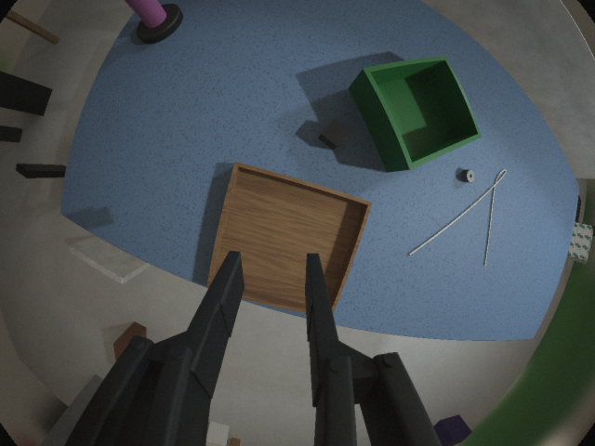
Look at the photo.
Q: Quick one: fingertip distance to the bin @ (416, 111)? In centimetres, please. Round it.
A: 34 centimetres.
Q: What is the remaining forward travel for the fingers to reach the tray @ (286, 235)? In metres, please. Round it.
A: 0.18 metres.
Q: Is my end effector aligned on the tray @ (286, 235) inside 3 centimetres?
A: No.
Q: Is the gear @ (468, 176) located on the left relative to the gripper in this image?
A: No.
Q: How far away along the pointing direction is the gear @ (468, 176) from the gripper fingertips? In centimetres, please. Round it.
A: 21 centimetres.
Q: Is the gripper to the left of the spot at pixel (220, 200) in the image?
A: No.
